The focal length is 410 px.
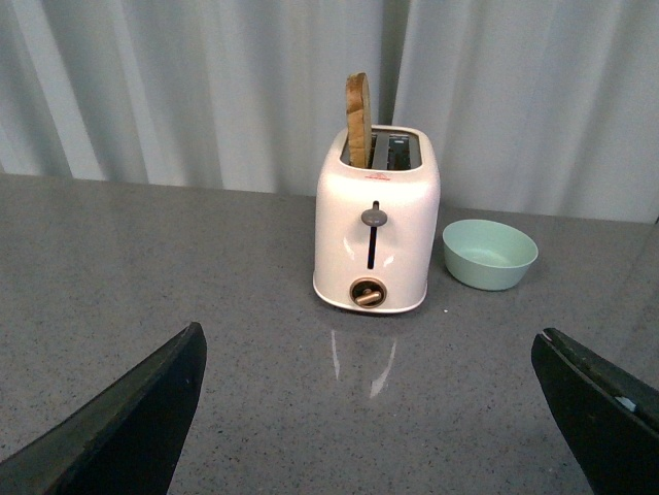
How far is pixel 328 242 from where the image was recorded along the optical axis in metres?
0.43

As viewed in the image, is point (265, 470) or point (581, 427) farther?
point (265, 470)

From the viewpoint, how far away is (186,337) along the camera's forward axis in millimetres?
91

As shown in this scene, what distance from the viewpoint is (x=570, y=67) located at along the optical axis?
0.60 m

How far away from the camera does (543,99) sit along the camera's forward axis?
0.63 metres

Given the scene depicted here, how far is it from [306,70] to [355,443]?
564 millimetres

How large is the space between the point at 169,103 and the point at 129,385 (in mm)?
752

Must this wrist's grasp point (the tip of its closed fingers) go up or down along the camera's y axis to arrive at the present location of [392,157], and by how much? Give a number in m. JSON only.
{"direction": "up", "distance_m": 0.139}

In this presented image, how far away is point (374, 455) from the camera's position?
328mm

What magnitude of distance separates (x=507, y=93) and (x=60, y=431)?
0.71 metres

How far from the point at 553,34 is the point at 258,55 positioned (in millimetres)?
438

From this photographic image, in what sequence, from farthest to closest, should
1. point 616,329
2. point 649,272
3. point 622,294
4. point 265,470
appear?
point 649,272 → point 622,294 → point 616,329 → point 265,470

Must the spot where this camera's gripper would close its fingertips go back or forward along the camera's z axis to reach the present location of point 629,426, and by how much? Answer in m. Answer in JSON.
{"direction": "back", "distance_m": 0.029}

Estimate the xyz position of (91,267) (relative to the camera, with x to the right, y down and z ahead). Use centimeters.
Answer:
(-32.7, 2.0, 56.0)

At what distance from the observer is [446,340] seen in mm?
443

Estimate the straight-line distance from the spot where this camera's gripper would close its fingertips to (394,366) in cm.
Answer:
32.7

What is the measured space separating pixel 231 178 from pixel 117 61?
26.8 centimetres

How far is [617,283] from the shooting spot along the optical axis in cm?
54.0

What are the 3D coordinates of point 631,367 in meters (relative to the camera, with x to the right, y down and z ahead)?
(0.305, 0.115, 0.410)

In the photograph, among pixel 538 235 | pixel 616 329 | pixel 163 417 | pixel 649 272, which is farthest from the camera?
pixel 538 235

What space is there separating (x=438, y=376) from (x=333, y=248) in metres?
0.16

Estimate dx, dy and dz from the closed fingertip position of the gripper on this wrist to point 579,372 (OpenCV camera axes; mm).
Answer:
(42, 3, -18)

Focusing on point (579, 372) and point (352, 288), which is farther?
point (352, 288)

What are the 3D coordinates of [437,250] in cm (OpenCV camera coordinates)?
(16.0, -0.5, 60.9)

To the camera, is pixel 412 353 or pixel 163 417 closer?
pixel 163 417

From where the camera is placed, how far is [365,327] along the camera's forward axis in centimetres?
46.0

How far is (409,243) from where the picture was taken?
0.41 m
